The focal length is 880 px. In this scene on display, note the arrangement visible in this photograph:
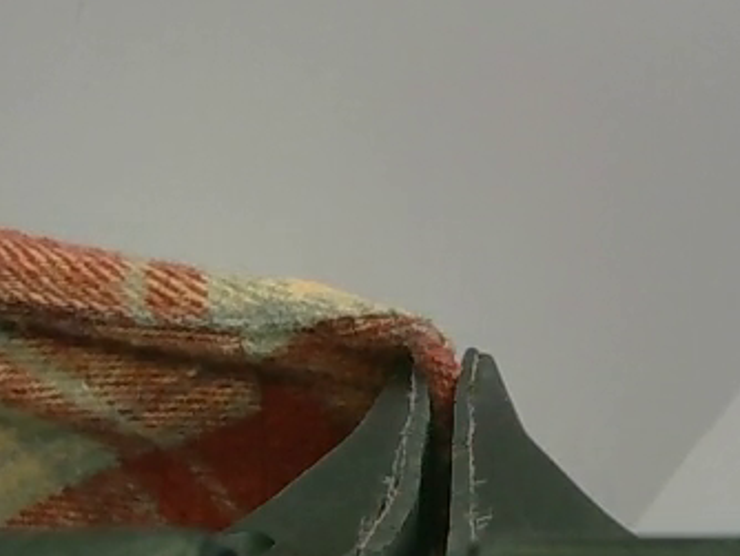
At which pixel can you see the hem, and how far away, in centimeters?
(105,368), 14.9 centimeters

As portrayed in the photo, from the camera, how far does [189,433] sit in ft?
0.505

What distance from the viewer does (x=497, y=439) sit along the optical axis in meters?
0.102

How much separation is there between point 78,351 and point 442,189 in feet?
1.581

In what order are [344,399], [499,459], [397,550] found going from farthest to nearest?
[344,399], [499,459], [397,550]

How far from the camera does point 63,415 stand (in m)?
0.154

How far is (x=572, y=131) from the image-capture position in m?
0.573

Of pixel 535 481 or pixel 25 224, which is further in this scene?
pixel 25 224

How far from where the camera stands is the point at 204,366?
0.148 metres

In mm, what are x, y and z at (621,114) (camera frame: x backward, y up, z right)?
(-561, 108, 166)

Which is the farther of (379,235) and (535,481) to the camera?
(379,235)

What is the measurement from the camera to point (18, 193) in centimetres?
69.9

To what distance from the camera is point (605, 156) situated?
0.575m

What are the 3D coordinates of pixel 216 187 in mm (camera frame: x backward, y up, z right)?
(-656, 66, -110)

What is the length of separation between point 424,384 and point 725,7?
0.487 meters

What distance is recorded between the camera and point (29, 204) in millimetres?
703

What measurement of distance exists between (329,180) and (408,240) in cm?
7.2

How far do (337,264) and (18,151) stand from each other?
0.248 metres
